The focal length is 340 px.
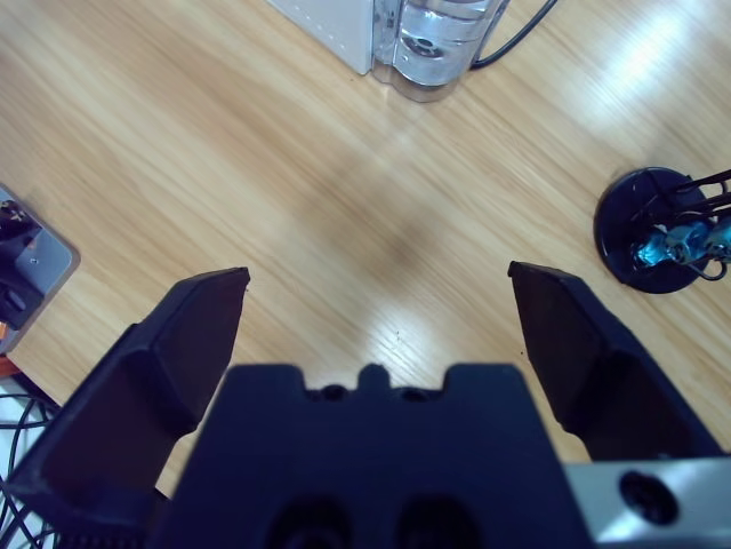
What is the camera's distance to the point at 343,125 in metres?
0.29

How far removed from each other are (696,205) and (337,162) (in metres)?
0.30

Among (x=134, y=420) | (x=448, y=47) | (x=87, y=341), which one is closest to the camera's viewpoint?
(x=134, y=420)

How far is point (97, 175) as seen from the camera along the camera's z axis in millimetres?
284

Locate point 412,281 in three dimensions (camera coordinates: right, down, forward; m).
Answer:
(0.033, -0.007, 0.293)

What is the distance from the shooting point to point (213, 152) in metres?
0.29

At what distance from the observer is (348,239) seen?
29.1 cm

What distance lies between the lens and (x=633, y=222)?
0.954ft

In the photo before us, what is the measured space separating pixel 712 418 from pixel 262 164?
18.28 inches

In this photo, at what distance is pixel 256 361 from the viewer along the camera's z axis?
0.29m

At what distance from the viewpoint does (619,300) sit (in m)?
0.30

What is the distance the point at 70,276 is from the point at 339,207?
0.23 m

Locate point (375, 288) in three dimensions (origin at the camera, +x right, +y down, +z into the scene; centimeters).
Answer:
(0.0, -0.1, 29.2)

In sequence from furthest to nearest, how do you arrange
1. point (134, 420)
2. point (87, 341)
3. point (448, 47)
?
point (87, 341), point (448, 47), point (134, 420)

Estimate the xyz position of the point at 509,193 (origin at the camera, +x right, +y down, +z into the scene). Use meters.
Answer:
(0.118, -0.084, 0.297)

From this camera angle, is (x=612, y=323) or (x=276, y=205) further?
(x=276, y=205)

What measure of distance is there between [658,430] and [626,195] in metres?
0.30

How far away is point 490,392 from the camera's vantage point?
5.6 centimetres

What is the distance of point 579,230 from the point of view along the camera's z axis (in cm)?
29.9

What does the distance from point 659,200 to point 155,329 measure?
0.38m

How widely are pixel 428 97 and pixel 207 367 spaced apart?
28.3cm

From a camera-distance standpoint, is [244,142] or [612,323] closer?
[612,323]
